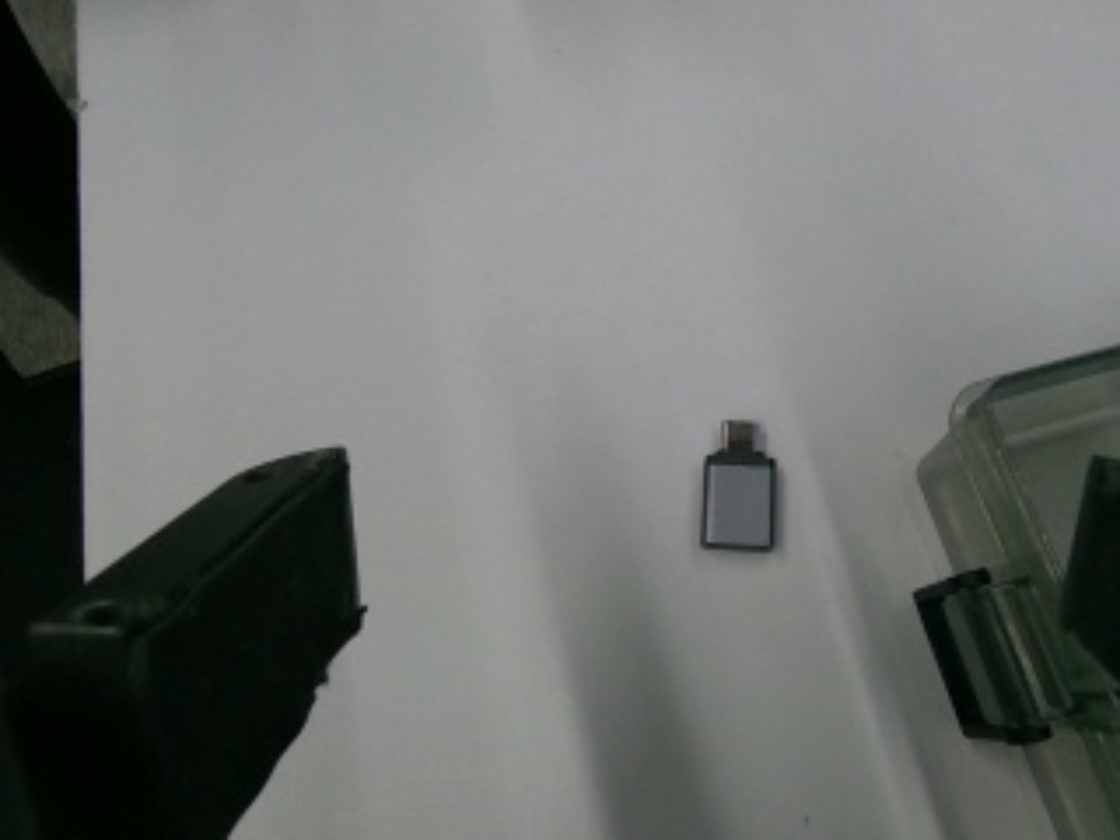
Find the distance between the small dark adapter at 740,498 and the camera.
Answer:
151 mm.
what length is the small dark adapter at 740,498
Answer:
26 mm.
